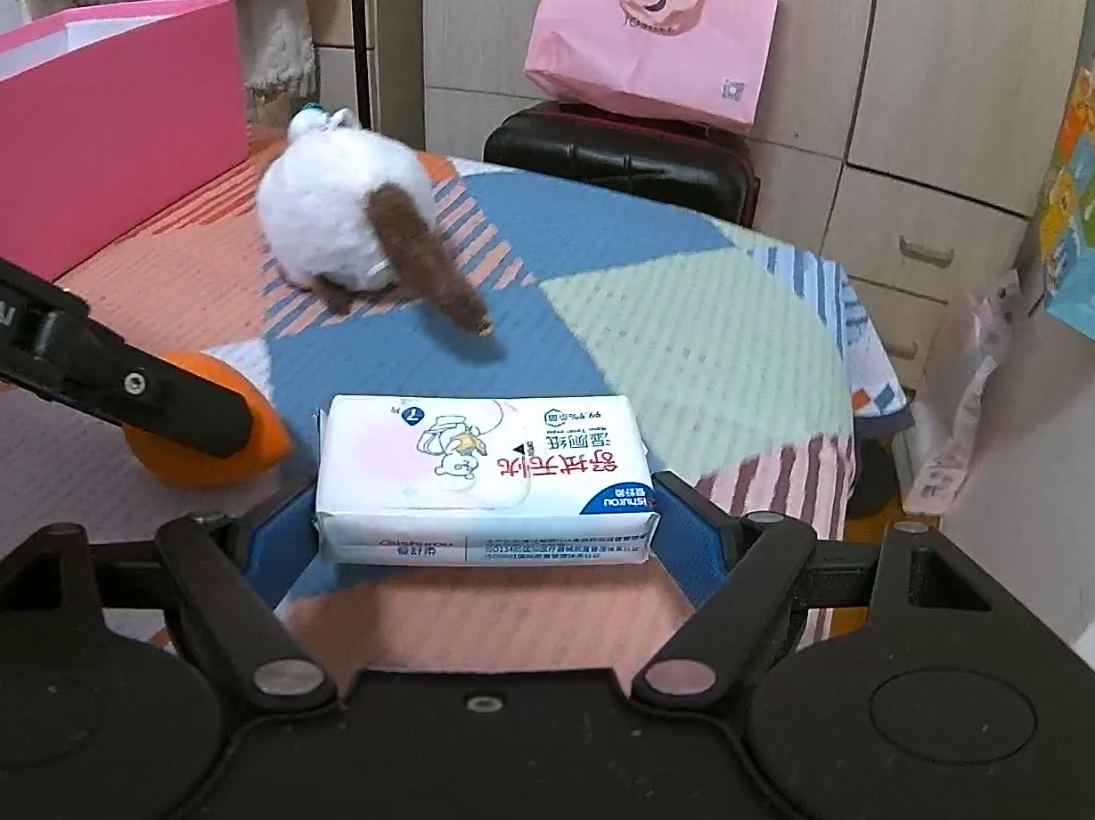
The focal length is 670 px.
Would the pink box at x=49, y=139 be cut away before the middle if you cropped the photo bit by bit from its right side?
No
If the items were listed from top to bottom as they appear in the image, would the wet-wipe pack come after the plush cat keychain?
Yes
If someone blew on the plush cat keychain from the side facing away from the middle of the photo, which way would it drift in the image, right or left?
Right
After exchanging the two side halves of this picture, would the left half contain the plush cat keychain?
No
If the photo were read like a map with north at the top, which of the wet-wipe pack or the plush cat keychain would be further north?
The plush cat keychain
